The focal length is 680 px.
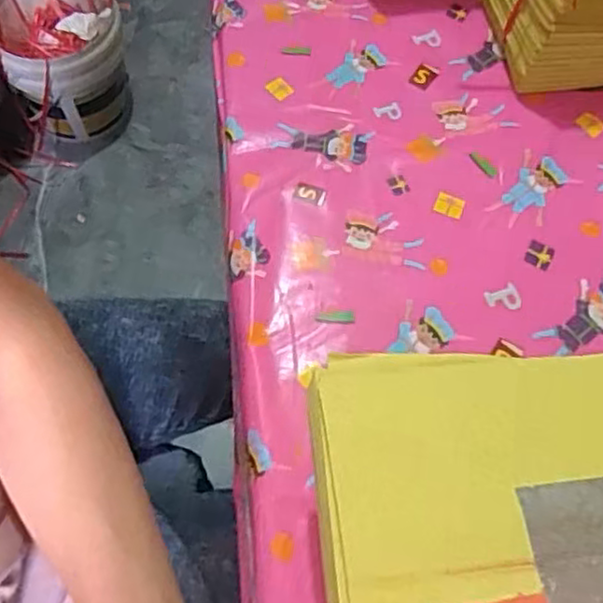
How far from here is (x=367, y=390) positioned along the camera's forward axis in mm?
338

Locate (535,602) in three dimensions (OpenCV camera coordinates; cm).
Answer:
(9.1, 11.3, 30.7)

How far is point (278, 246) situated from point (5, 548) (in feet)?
0.819

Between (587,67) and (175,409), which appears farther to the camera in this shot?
(175,409)

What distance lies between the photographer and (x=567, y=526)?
0.321m

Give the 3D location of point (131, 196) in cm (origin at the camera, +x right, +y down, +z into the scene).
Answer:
(-35.3, -22.4, 137.4)

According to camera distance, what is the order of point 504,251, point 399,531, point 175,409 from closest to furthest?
1. point 399,531
2. point 504,251
3. point 175,409

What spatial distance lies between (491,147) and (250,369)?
10.18 inches

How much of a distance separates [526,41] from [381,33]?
0.415ft

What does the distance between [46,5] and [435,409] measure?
125.9cm

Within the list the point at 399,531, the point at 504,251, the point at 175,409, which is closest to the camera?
the point at 399,531

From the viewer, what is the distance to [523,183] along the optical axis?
1.745 ft

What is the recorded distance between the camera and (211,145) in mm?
1456

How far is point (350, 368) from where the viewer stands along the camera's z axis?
0.342 metres

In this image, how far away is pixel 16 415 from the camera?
33.3cm

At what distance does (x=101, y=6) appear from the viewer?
123.0 centimetres

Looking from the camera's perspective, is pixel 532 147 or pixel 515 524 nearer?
pixel 515 524

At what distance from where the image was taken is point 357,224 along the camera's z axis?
20.10 inches

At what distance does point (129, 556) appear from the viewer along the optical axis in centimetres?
35.2

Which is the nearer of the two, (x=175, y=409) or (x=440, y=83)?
(x=440, y=83)

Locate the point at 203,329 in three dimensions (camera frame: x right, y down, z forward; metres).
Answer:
(-0.096, 0.020, 0.677)

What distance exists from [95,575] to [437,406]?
0.179 meters

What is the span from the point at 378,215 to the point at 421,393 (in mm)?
208
